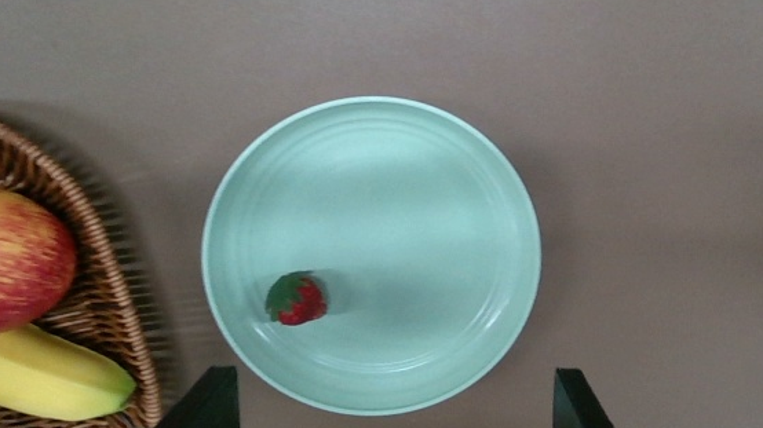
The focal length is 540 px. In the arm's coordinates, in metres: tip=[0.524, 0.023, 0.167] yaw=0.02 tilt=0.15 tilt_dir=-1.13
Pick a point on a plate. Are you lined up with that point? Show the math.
Plate: pixel (373, 255)
Spot straight below the gripper: (397, 217)
Error right in the image ~ -0.015 m
Error up in the image ~ -0.024 m
Image right, in the arm's axes = (cos(yaw), sin(yaw)) = (cos(0.02), sin(0.02)) = (1.000, 0.020)
Image up, in the arm's axes = (-sin(yaw), cos(yaw)) = (-0.020, 1.000)
Move = error right * image right + error up * image up = -0.015 * (1.000, 0.020) + (-0.024) * (-0.020, 1.000) = (-0.015, -0.024) m
Target = tip + move = (0.524, 0.023) + (-0.015, -0.024) = (0.509, -0.001) m
Length of the move = sqrt((-0.015)**2 + (-0.024)**2) = 0.028 m
Lined up (within 0.02 m)? 0.028 >= 0.02, so no
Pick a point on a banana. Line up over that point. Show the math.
Banana: pixel (48, 377)
Spot straight below the gripper: (397, 217)
Error right in the image ~ -0.192 m
Error up in the image ~ -0.069 m
Image right, in the arm's axes = (cos(yaw), sin(yaw)) = (cos(0.02), sin(0.02)) = (1.000, 0.020)
Image up, in the arm's axes = (-sin(yaw), cos(yaw)) = (-0.020, 1.000)
Move = error right * image right + error up * image up = -0.192 * (1.000, 0.020) + (-0.069) * (-0.020, 1.000) = (-0.191, -0.073) m
Target = tip + move = (0.524, 0.023) + (-0.191, -0.073) = (0.333, -0.050) m
Length of the move = sqrt((-0.191)**2 + (-0.073)**2) = 0.204 m
Already lined up (within 0.02 m)? 0.204 >= 0.02, so no
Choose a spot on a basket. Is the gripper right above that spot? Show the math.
Basket: pixel (105, 311)
Spot straight below the gripper: (397, 217)
Error right in the image ~ -0.176 m
Error up in the image ~ -0.046 m
Image right, in the arm's axes = (cos(yaw), sin(yaw)) = (cos(0.02), sin(0.02)) = (1.000, 0.020)
Image up, in the arm's axes = (-sin(yaw), cos(yaw)) = (-0.020, 1.000)
Move = error right * image right + error up * image up = -0.176 * (1.000, 0.020) + (-0.046) * (-0.020, 1.000) = (-0.175, -0.050) m
Target = tip + move = (0.524, 0.023) + (-0.175, -0.050) = (0.349, -0.027) m
Length of the move = sqrt((-0.175)**2 + (-0.050)**2) = 0.182 m
Lined up (within 0.02 m)? 0.182 >= 0.02, so no
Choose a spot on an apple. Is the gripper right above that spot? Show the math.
Apple: pixel (22, 259)
Spot straight below the gripper: (397, 217)
Error right in the image ~ -0.185 m
Error up in the image ~ 0.005 m, after correcting for the viewing angle (in raw pixels, the point is below the landing spot)
Image right, in the arm's axes = (cos(yaw), sin(yaw)) = (cos(0.02), sin(0.02)) = (1.000, 0.020)
Image up, in the arm's axes = (-sin(yaw), cos(yaw)) = (-0.020, 1.000)
Move = error right * image right + error up * image up = -0.185 * (1.000, 0.020) + 0.005 * (-0.020, 1.000) = (-0.185, 0.001) m
Target = tip + move = (0.524, 0.023) + (-0.185, 0.001) = (0.339, 0.024) m
Length of the move = sqrt((-0.185)**2 + 0.001**2) = 0.185 m
Lined up (within 0.02 m)? 0.185 >= 0.02, so no
